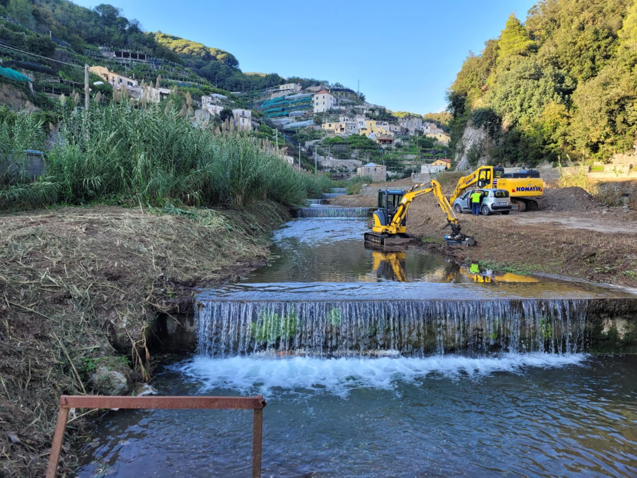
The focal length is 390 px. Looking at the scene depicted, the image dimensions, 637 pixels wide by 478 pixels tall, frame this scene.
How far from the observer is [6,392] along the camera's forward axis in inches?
124

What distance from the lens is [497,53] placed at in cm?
4447

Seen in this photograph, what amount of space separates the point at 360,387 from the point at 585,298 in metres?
3.90

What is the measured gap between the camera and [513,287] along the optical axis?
6.89 metres

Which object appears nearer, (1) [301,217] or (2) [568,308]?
(2) [568,308]

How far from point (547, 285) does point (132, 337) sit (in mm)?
6826

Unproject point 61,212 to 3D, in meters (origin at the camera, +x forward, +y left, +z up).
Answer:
(7.34, 4.87, 0.50)

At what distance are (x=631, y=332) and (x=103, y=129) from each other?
1030 cm

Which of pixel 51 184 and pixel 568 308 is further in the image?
pixel 51 184

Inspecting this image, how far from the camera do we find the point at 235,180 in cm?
1191

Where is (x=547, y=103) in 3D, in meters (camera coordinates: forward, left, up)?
(31.30, -18.48, 10.93)

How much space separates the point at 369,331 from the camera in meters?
5.67

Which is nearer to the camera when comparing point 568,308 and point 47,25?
point 568,308

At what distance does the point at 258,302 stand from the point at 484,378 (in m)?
3.19

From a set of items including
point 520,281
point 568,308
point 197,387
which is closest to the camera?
point 197,387

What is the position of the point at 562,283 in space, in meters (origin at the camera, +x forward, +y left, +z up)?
(7.36, -4.62, -0.83)

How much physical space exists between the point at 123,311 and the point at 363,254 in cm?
735

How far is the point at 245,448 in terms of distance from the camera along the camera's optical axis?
3.46 m

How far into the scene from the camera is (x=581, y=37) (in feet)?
106

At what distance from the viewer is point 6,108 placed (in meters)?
11.6

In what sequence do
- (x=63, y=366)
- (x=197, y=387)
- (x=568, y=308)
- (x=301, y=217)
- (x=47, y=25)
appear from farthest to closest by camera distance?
(x=47, y=25)
(x=301, y=217)
(x=568, y=308)
(x=197, y=387)
(x=63, y=366)

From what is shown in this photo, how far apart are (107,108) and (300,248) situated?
239 inches

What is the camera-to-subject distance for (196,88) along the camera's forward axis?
7844 centimetres
